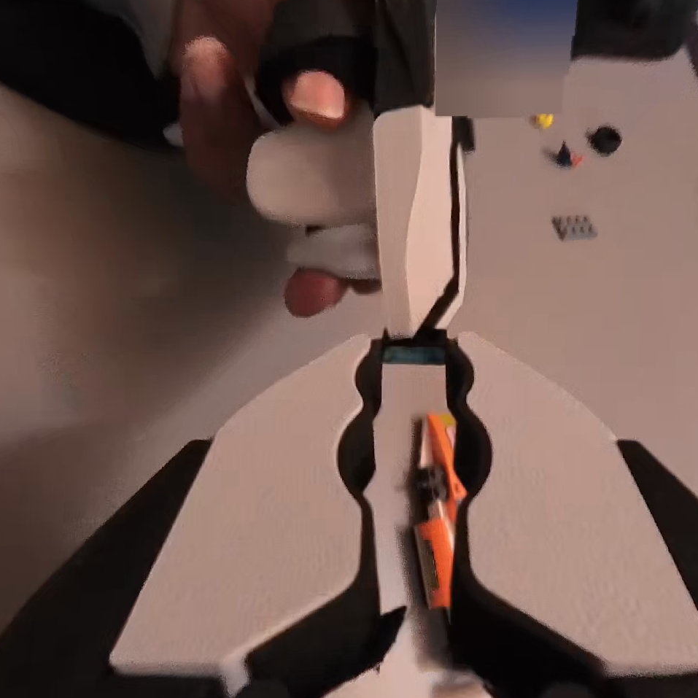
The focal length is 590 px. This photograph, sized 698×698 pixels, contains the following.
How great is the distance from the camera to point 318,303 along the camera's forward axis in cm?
19.1

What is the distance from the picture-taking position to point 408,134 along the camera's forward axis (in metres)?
0.148

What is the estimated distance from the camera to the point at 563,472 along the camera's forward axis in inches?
3.33

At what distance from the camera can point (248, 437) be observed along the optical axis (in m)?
0.097

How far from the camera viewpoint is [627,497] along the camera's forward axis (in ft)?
0.258

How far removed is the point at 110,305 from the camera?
0.239m

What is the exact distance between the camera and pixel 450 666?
22.1 centimetres
